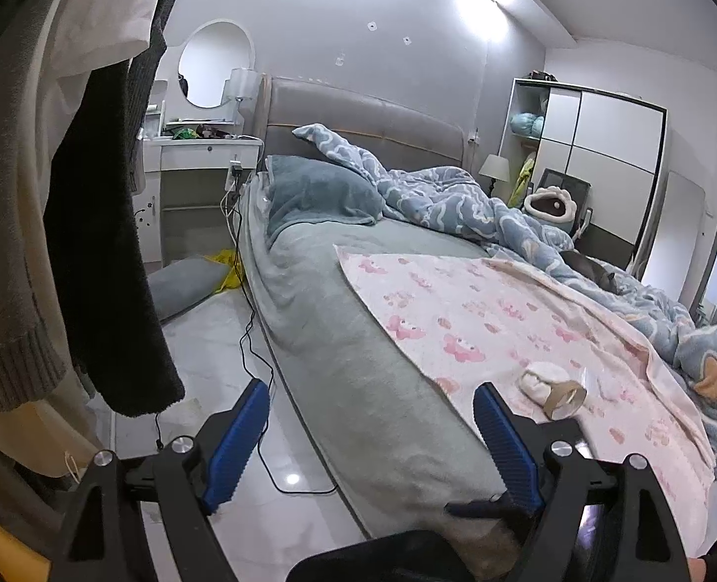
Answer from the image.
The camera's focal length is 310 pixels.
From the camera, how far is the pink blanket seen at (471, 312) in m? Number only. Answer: 0.517
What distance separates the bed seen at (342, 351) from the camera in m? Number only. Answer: 0.501
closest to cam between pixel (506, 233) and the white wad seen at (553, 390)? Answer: white wad seen at (553, 390)
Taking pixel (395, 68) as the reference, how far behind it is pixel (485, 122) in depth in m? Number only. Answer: 0.530
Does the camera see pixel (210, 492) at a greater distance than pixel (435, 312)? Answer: no
